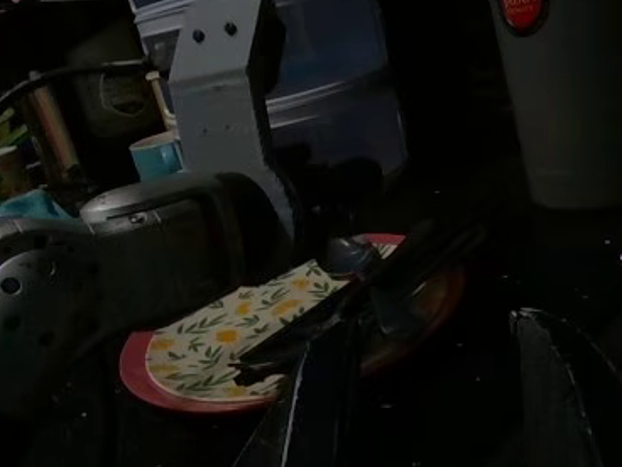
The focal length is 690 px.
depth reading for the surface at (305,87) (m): 0.599
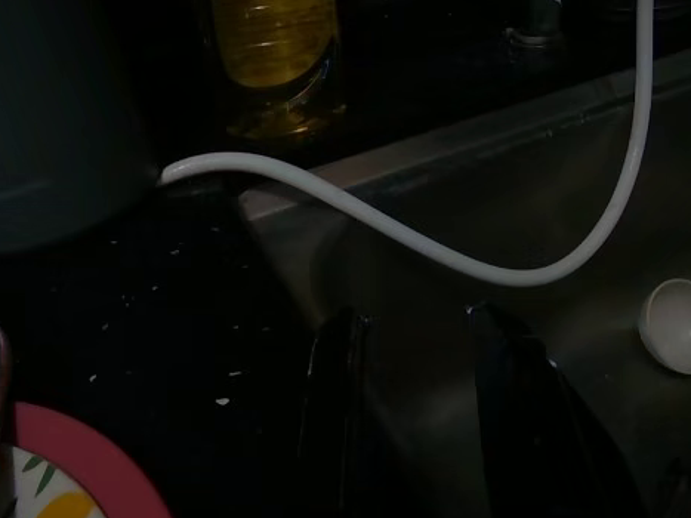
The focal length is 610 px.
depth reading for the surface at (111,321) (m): 0.227
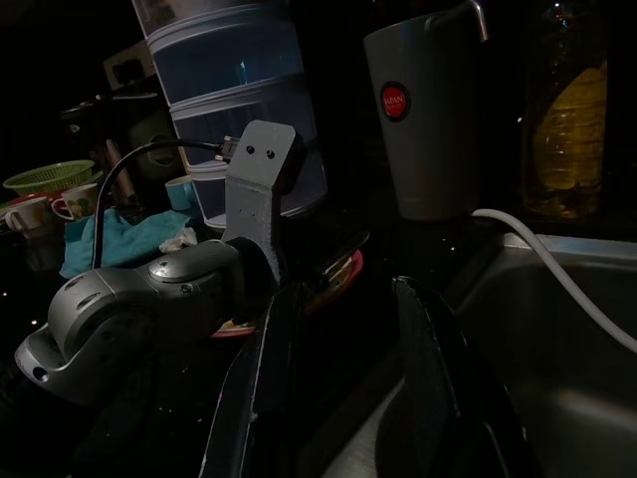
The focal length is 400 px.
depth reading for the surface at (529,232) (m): 0.424
